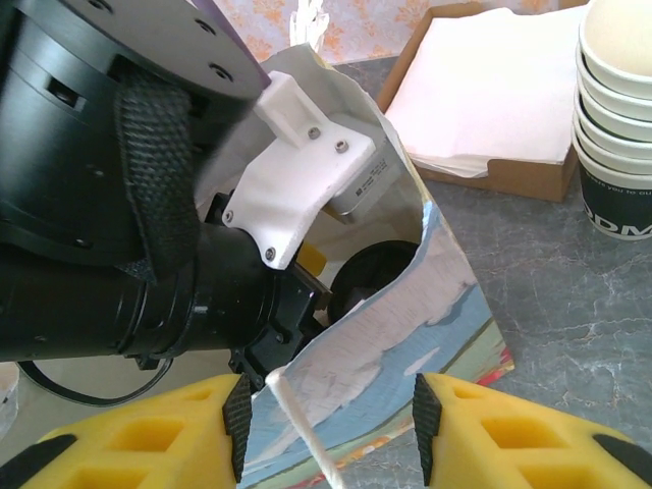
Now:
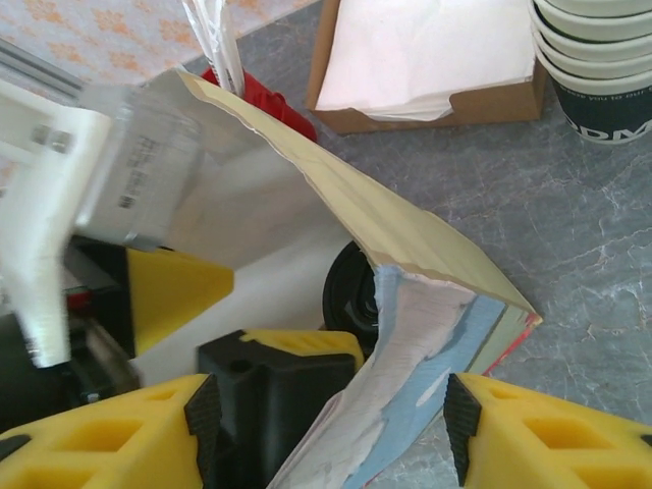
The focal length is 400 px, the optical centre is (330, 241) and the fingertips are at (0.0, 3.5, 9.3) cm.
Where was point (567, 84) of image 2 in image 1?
[592, 170]
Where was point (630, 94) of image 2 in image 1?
[643, 192]
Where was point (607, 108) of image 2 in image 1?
[622, 201]
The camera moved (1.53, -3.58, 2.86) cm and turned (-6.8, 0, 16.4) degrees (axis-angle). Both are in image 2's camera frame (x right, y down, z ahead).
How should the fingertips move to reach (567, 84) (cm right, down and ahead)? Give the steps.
Match in image 1: (592, 170)
Lens distortion: small
Corrected for the turn = (592, 170) rotated by (6.8, 0, -16.4) degrees = (564, 45)
Disparity in y = 45 - 84 = -39 px
Pixels from centre = 45 - 241 = -196 px
Depth = (focal length × move down - pixels from centre × move ahead) / disparity = (400 × (-3.58) - (-196) × 2.86) / (-39) = (-1432 - (-560.56)) / (-39) = -871.44 / (-39) = 22.3 cm
Right of the camera ≈ 13.4 cm
Down from the camera ≈ -8.9 cm
Offset = (right, down, depth) - fingertips = (13.4, -8.9, 22.3) - (0.0, 3.5, 9.3) = (13.4, -12.4, 13.0) cm
Between the fingers? no
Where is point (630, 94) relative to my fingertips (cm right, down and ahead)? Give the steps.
Match in image 1: (643, 192)
Lens distortion: small
Corrected for the turn = (643, 192) rotated by (6.8, 0, -16.4) degrees = (620, 53)
Disparity in y = 53 - 94 = -41 px
Pixels from centre = 53 - 241 = -188 px
Depth = (focal length × move down - pixels from centre × move ahead) / disparity = (400 × (-3.58) - (-188) × 2.86) / (-41) = (-1432 - (-537.68)) / (-41) = -894.32 / (-41) = 21.8 cm
Right of the camera ≈ 16.6 cm
Down from the camera ≈ -8.1 cm
Offset = (right, down, depth) - fingertips = (16.6, -8.1, 21.8) - (0.0, 3.5, 9.3) = (16.6, -11.6, 12.5) cm
Between the fingers? no
